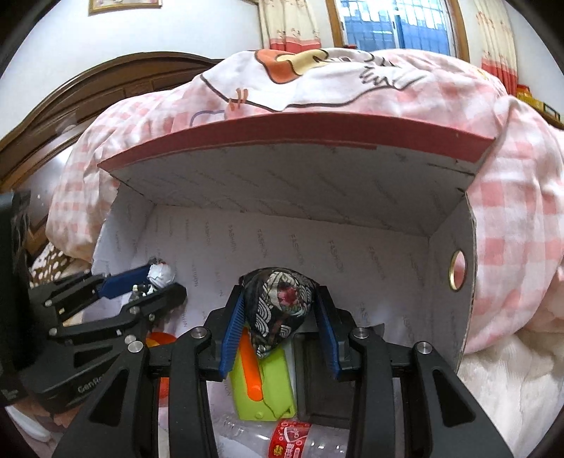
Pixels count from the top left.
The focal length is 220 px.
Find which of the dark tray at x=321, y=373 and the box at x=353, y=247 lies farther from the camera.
the box

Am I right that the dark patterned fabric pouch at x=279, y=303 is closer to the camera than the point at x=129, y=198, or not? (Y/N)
Y

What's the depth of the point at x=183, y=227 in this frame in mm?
about 189 millimetres

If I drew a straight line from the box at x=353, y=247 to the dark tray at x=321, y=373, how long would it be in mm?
about 79 millimetres

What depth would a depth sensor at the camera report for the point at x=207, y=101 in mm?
about 178 millimetres

